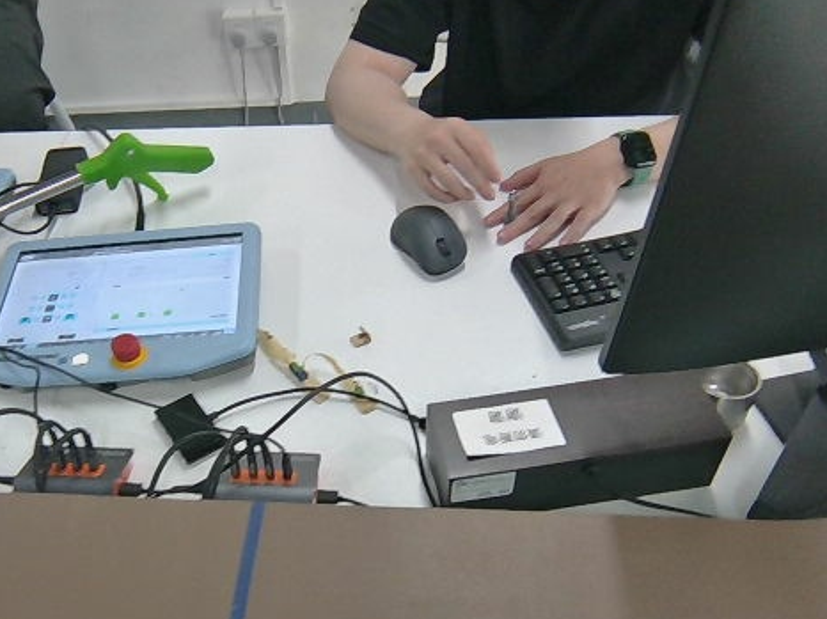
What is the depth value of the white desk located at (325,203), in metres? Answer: 1.000 meters.
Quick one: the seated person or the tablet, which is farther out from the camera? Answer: The seated person.
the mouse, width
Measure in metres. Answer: 0.064 meters.
